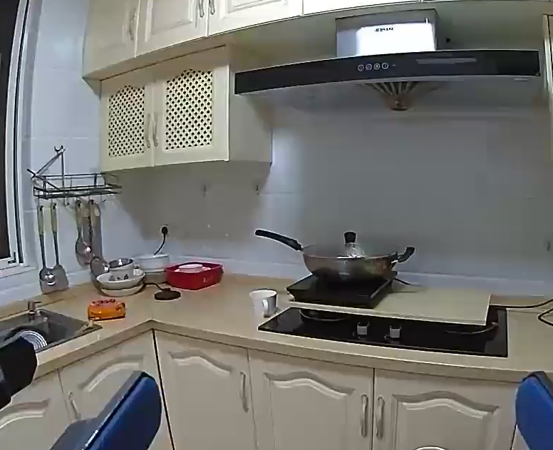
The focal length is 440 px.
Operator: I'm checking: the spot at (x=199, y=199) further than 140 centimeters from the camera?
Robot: Yes.
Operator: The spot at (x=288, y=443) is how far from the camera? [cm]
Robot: Roughly 129 centimeters from the viewpoint.
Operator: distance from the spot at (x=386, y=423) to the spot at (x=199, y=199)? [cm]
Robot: That's roughly 133 centimeters.
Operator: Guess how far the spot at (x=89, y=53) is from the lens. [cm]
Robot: The depth is 176 centimeters.
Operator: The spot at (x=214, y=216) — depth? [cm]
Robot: 202 centimeters or so.
